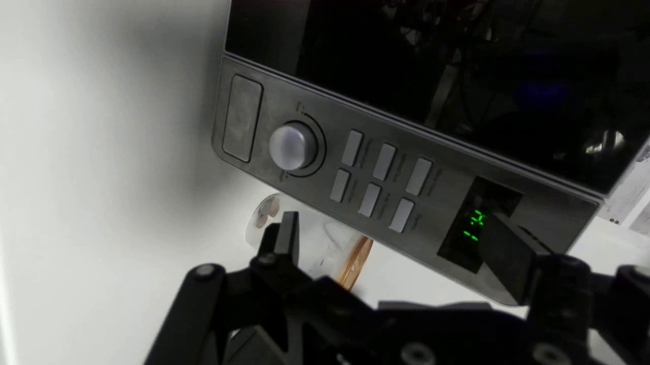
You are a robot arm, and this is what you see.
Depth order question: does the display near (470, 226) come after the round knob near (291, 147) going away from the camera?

no

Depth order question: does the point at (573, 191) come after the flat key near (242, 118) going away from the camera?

no

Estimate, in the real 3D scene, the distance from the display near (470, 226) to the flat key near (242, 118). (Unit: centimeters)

16 centimeters

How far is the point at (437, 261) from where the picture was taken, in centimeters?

22 centimeters

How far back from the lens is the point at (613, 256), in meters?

0.58 meters

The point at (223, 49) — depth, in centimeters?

25 centimeters

